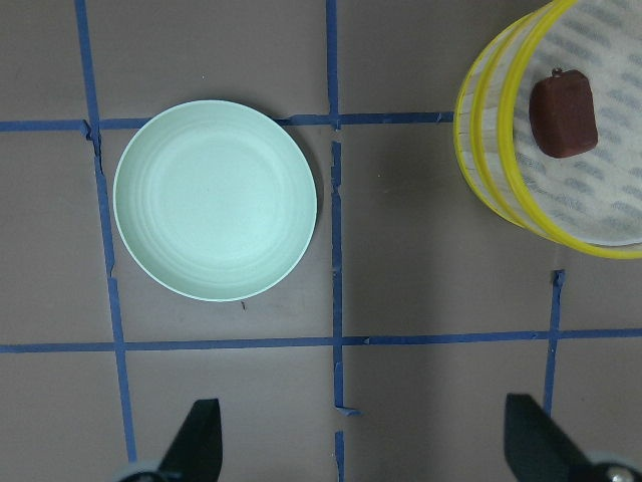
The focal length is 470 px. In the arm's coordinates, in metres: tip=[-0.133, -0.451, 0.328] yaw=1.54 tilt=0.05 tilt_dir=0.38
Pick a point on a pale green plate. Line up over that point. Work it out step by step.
Pale green plate: pixel (215, 195)
Where the gripper would land: (331, 245)
Offset right in the picture ≈ -0.120 m
Offset up in the picture ≈ 0.056 m
Picture right, in the arm's axes = (cos(yaw), sin(yaw)) = (cos(1.54), sin(1.54)) = (0.031, 1.000)
Picture up, in the arm's axes = (-sin(yaw), cos(yaw)) = (-1.000, 0.031)
Move = offset right × picture right + offset up × picture up = -0.120 × (0.031, 1.000) + 0.056 × (-1.000, 0.031) = (-0.060, -0.118) m
Goal = tip + move = (-0.133, -0.451) + (-0.060, -0.118) = (-0.193, -0.569) m
Length of the move = √((-0.060)² + (-0.118)²) = 0.132 m
Lined up already (within 0.02 m)? 0.132 ≥ 0.02, so no
